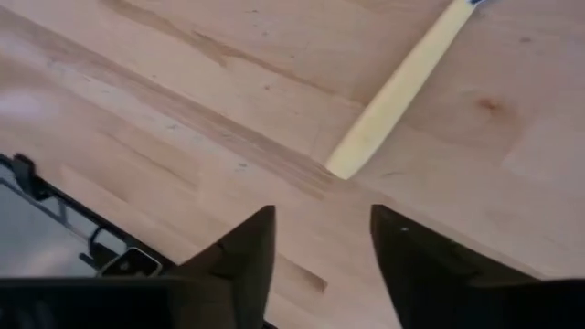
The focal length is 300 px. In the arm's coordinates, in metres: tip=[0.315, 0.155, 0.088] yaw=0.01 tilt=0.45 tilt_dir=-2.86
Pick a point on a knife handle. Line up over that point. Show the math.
Knife handle: pixel (370, 129)
Spot straight below the gripper: (368, 142)
Offset right in the picture ≈ 0.000 m
Offset up in the picture ≈ 0.008 m
Picture right, in the arm's axes = (cos(yaw), sin(yaw)) = (cos(0.01), sin(0.01)) = (1.000, 0.010)
Picture up, in the arm's axes = (-sin(yaw), cos(yaw)) = (-0.010, 1.000)
Move = offset right × picture right + offset up × picture up = 0.000 × (1.000, 0.010) + 0.008 × (-0.010, 1.000) = (0.000, 0.008) m
Target = tip + move = (0.315, 0.155) + (0.000, 0.008) = (0.315, 0.163) m
Distance to move = √(0.000² + 0.008²) = 0.008 m
Lined up to begin with (within 0.02 m)? 0.008 < 0.02, so yes
